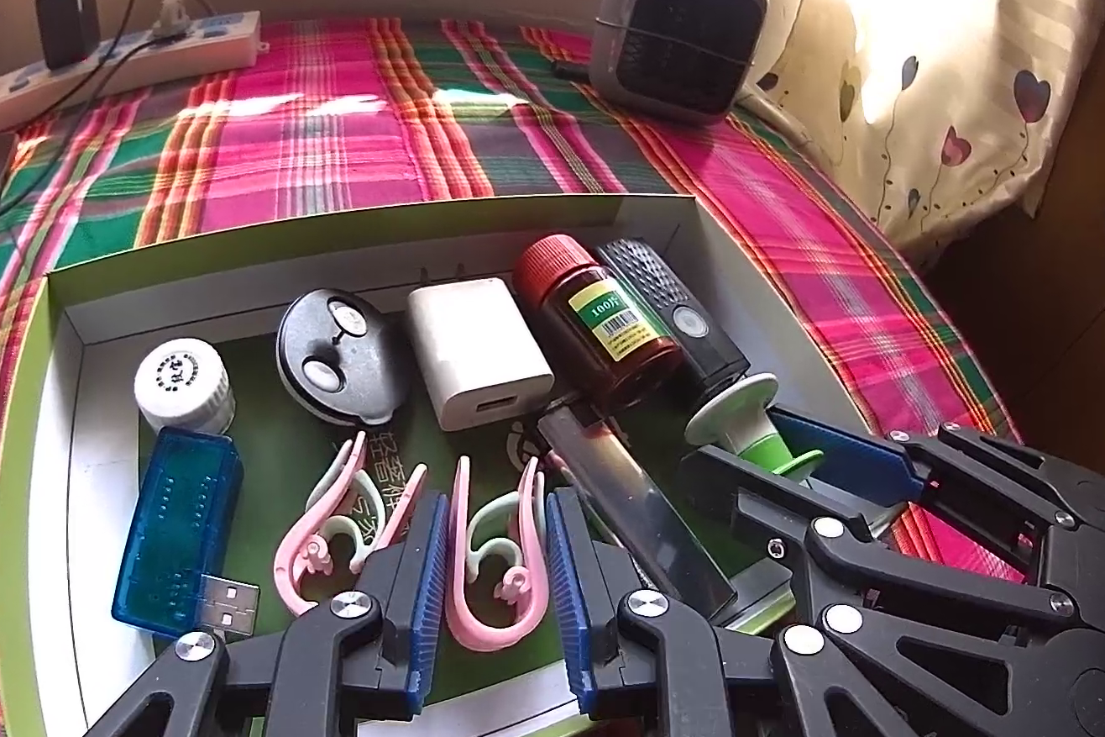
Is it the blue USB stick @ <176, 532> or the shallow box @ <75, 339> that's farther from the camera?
shallow box
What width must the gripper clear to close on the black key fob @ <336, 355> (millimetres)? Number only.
40
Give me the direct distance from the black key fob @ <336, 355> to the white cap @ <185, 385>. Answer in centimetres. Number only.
4.2
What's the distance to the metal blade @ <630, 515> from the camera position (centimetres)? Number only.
12.9
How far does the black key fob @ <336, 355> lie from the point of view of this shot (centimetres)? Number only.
13.1
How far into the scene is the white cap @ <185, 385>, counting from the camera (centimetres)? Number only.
11.7
